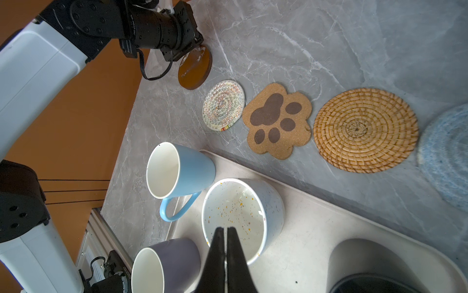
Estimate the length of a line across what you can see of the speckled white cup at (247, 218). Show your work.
Physical size ~ 9.8 cm
Edge pixels: (205, 197), (279, 234)
Size in pixels = sqrt((279 - 205)**2 + (234 - 197)**2) = 83 px
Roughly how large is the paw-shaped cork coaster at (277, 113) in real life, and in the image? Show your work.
Physical size ~ 11.6 cm
Edge pixels: (254, 98), (301, 145)
Size in pixels = sqrt((301 - 254)**2 + (145 - 98)**2) = 66 px
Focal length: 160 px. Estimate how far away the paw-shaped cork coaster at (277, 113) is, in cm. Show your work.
Distance = focal length * physical size / size in pixels = 160 * 11.6 / 66 = 28.1 cm
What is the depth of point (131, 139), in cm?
54.1
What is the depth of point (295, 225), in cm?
23.7
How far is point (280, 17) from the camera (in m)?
0.317
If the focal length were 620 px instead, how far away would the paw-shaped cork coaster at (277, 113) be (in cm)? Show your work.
Distance = focal length * physical size / size in pixels = 620 * 11.6 / 66 = 109.0 cm
